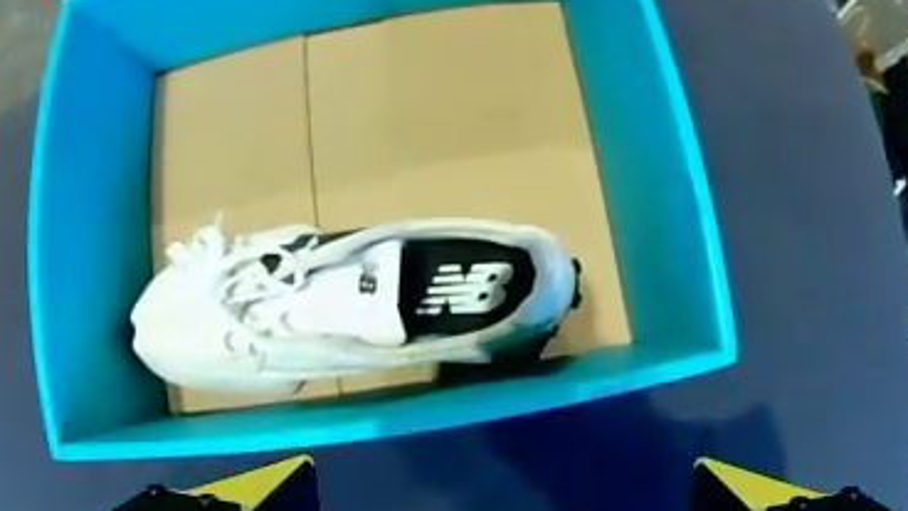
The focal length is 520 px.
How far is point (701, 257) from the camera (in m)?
0.246
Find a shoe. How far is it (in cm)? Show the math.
Pixel: (270, 312)
Endpoints: (354, 234), (356, 374)
Size in the image = sqrt((356 - 354)^2 + (374 - 234)^2) = 140 px
Real size ≈ 7.4 cm
Distance from the camera = focal length * real size / size in the image = 520 * 7.4 / 140 = 27.5 cm
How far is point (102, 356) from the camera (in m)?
0.258
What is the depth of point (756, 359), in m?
0.380
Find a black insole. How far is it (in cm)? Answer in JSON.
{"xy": [462, 287], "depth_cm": 31.6}
